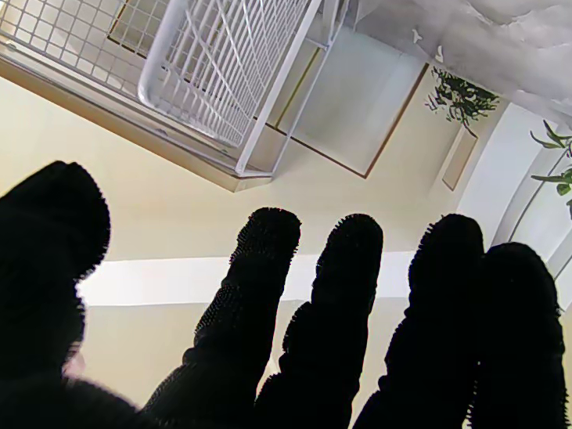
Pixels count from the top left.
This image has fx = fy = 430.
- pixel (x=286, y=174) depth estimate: 19.0 in
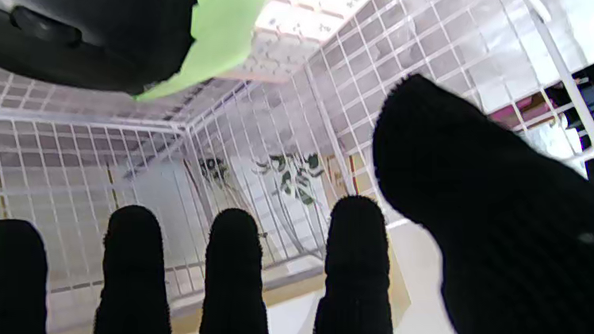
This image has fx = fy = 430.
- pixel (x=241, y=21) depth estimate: 6.3 in
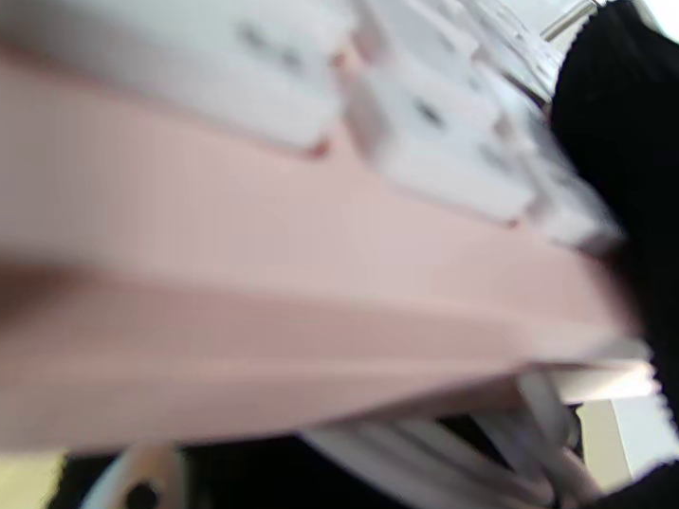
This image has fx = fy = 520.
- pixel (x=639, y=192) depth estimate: 2.6 in
